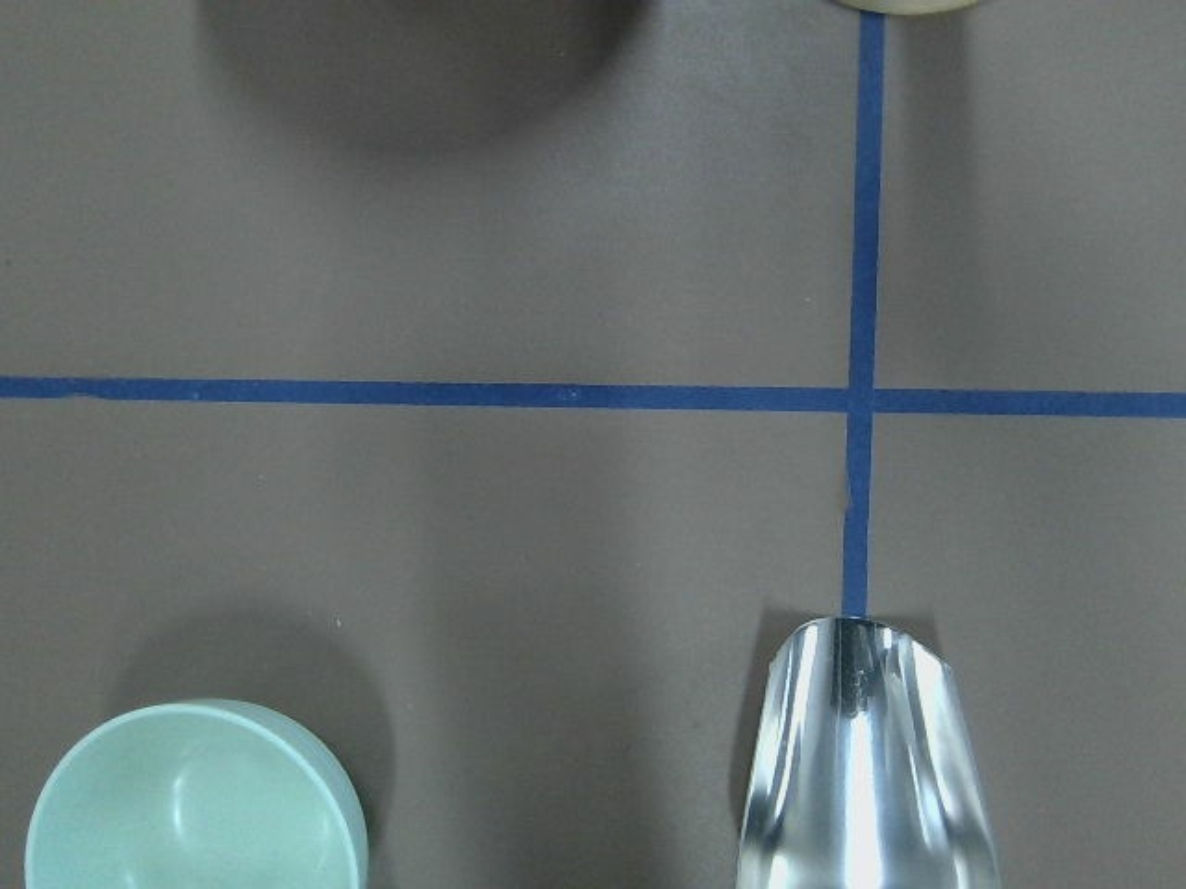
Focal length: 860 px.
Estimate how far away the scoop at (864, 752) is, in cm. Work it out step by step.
Actual span ≈ 8.5 cm
Edges: (755, 752), (971, 752)
Span in the image = 971 − 755 = 216 px
Depth = focal length × actual span / span in the image = 860 × 8.5 / 216 = 33.8 cm
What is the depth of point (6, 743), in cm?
39.5
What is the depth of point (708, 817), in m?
0.363
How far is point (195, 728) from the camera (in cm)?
37.1
